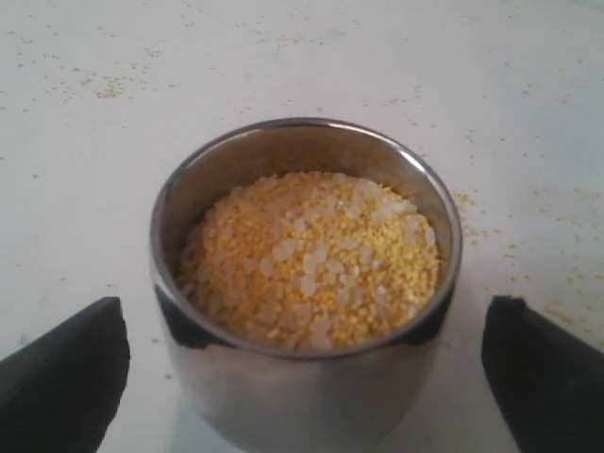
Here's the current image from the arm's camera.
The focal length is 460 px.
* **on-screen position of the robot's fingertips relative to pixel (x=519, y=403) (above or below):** above
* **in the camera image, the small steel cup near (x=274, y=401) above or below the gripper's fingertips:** below
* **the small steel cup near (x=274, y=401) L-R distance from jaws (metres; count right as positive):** -0.007
